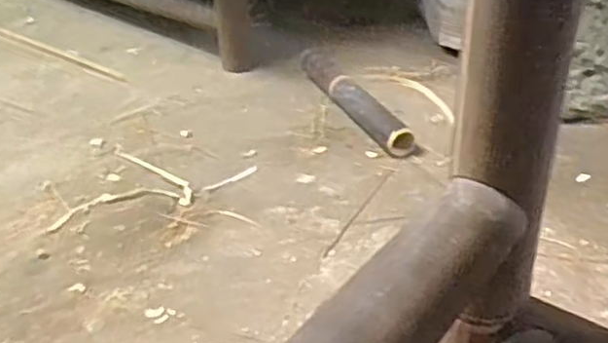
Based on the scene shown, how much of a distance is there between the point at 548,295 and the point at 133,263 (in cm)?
64.4

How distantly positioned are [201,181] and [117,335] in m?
0.41

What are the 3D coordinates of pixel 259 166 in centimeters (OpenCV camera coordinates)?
(-8.6, -1.1, 141.2)

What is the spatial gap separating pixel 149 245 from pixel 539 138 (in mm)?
828

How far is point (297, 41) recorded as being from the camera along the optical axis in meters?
1.86

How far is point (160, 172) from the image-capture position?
1.38 m

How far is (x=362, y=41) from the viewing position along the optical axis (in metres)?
2.07

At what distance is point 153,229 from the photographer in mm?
1219

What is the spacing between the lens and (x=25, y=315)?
3.564ft

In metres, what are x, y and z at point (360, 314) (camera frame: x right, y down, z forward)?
(0.031, 0.078, 0.398)

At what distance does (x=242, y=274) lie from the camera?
114.9 centimetres

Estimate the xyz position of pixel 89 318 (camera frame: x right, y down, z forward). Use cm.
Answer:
(-30.4, 20.8, 106.3)

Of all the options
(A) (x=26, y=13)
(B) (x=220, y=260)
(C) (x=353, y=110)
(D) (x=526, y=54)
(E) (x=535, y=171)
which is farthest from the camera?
(A) (x=26, y=13)

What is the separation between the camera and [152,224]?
4.033 ft

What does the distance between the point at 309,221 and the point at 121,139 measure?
46.0 cm

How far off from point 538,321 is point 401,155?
0.81 meters

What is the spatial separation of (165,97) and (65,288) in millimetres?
600

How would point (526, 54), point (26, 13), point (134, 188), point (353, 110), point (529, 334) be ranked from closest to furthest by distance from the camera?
point (526, 54) < point (529, 334) < point (134, 188) < point (353, 110) < point (26, 13)

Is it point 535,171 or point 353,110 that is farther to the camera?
point 353,110

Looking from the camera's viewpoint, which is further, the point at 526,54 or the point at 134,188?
the point at 134,188

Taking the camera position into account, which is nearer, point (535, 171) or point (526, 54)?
point (526, 54)

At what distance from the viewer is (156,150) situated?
4.762 feet

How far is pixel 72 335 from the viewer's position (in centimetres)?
103.3
